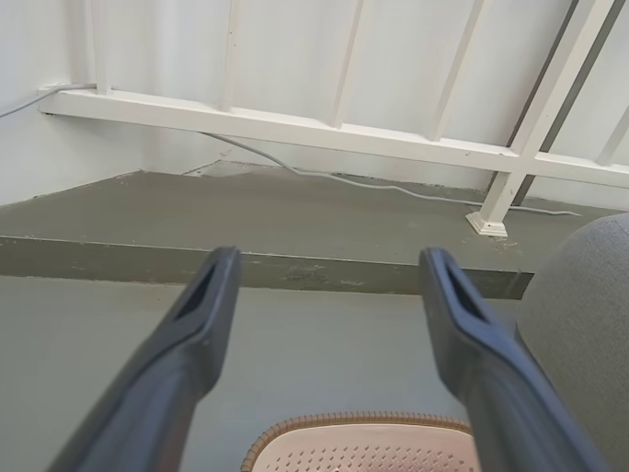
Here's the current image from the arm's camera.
Find the depth of the spot at pixel <376, 52>. (in cm) Round it. About 97 cm
Based on this photo, what's the distance between the basket at <360, 459> and the spot at pixel <223, 219> in cm? Round it. About 48 cm
Which of these two is further from the camera: the basket at <360, 459>, the spot at pixel <31, 94>? The spot at pixel <31, 94>
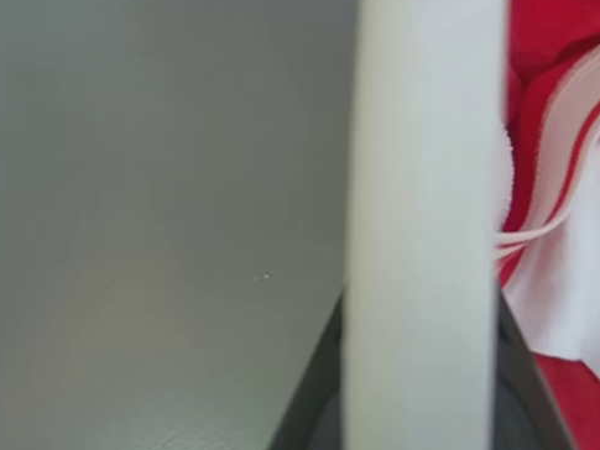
Find the depth of the spot at pixel <558, 84>. (in cm) Round it. About 13 cm
Based on this photo, what's the distance between the spot at pixel <591, 203> and the spot at pixel <551, 29> in cm? Round it. About 4 cm
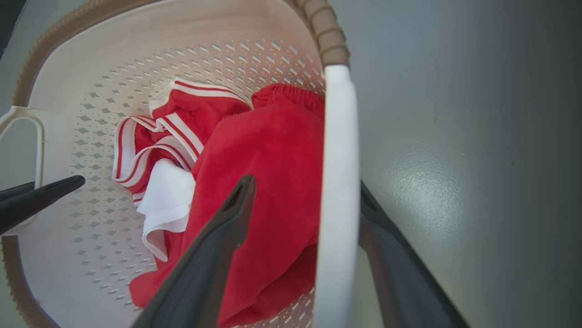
Find the depth of the spot at pixel <276, 89>. (in cm) Round it. About 19 cm
Based on this photo, what's the distance between the spot at pixel <177, 40> and the spot at pixel <251, 66> in cm? Round it. About 6 cm
